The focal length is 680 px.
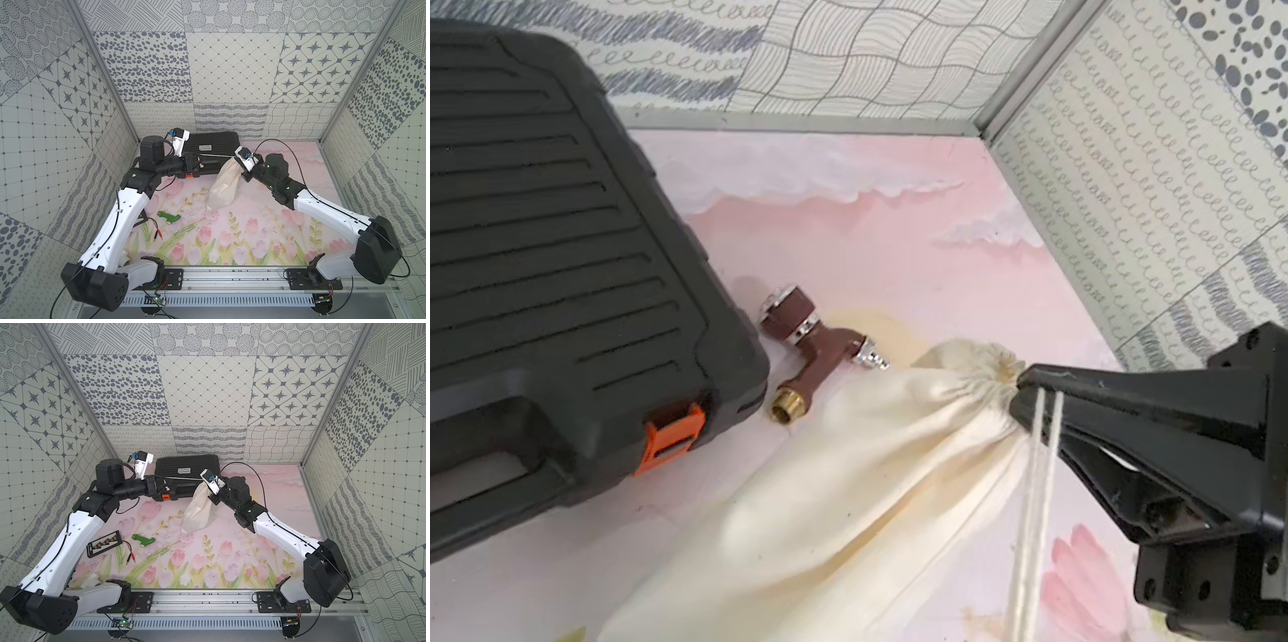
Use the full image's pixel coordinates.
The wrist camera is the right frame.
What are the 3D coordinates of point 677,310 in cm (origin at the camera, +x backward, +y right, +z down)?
(-43.9, -10.3, -0.5)

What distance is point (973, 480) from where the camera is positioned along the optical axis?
0.741 feet

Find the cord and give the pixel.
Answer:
(1030,543)

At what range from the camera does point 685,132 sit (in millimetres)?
632

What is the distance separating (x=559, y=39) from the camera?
1.668 feet

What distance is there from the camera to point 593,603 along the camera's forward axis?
40.7 cm

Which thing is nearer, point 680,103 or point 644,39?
point 644,39

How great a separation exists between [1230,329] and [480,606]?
736 mm

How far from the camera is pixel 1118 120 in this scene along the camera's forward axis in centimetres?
81.9

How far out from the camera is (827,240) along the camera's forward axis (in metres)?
0.651

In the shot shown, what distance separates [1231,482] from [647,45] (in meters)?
0.546

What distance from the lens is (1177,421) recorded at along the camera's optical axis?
20.9 centimetres

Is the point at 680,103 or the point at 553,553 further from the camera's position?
the point at 680,103

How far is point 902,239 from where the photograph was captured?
2.314 ft

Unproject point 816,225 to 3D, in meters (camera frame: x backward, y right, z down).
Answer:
(-0.654, -0.033, -0.081)

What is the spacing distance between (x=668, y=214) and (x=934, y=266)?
30.7cm

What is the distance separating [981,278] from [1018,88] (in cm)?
31.4

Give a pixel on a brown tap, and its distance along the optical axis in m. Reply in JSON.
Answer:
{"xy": [817, 356], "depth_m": 0.545}

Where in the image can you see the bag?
(791,599)
